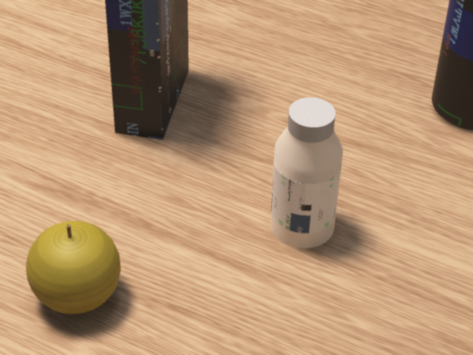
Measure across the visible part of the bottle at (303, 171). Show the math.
Physical span ≈ 4.4 cm
Edges: (273, 169), (340, 175)
Apparent span = √((340 - 273)² + (175 - 169)²) = 67 px
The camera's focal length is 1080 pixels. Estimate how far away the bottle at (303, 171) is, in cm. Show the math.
Distance = focal length × physical span / apparent span = 1080 × 4.4 / 67 = 70.9 cm
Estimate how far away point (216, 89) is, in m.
0.873
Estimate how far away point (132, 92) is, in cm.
79.9
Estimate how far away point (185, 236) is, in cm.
75.3
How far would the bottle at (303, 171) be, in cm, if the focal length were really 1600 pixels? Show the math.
Distance = focal length × physical span / apparent span = 1600 × 4.4 / 67 = 105.1 cm
